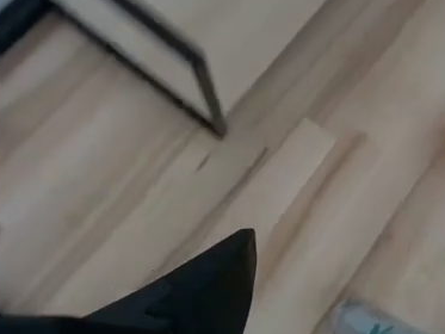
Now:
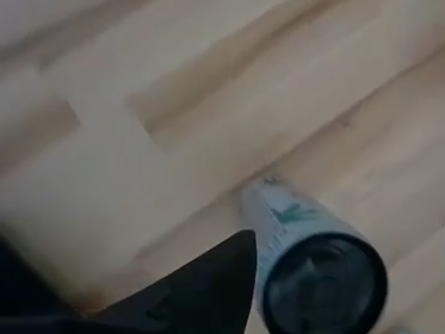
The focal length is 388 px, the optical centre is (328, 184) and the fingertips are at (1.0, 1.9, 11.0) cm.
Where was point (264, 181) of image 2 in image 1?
[345, 305]
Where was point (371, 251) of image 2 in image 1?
out of view
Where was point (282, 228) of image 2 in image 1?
out of view
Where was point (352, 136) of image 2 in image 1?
[397, 243]
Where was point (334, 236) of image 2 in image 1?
out of view
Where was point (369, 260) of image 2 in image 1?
out of view
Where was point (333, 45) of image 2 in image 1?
[358, 186]
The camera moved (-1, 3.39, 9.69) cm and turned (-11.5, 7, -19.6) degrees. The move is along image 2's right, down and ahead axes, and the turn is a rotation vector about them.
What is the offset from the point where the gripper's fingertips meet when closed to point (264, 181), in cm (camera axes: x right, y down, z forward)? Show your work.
Same point in image 1: (345, 305)
Lens distortion: small
With the camera's turn undone = (345, 305) rotated by (11.5, -7, 19.6) degrees = (271, 216)
Disparity in y = 216 - 181 = 35 px
Pixels from centre = 216 - 184 = 32 px
Depth = (focal length × move down - pixels from centre × move ahead) / disparity = (388 × 3.39 - 32 × 9.69) / 35 = (1315.32 - 310.08) / 35 = 1005.24 / 35 = 28.7 cm
Right of the camera = (x - centre x) × depth / focal length = (264 - 328) × 28.7 / 388 = -4.7 cm
Down from the camera = (y - centre y) × depth / focal length = (181 - 184) × 28.7 / 388 = -0.2 cm
From the fingertips = (right, down, depth) - fingertips = (-4.7, -0.2, 28.7) - (1.0, 1.9, 11.0) = (-5.7, -2.1, 17.7) cm
Between the fingers? no
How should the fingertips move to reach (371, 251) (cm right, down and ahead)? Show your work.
Same point in image 1: out of view, so can't triangulate
Depth by eye ≈ 15.9 cm
Right of the camera = (x - centre x) × depth / focal length = (371 - 328) × 15.9 / 388 = 1.8 cm
Down from the camera = (y - centre y) × depth / focal length = (251 - 184) × 15.9 / 388 = 2.7 cm
From the fingertips = (right, down, depth) - fingertips = (1.8, 2.7, 15.9) - (1.0, 1.9, 11.0) = (0.8, 0.8, 4.9) cm
Between the fingers? no
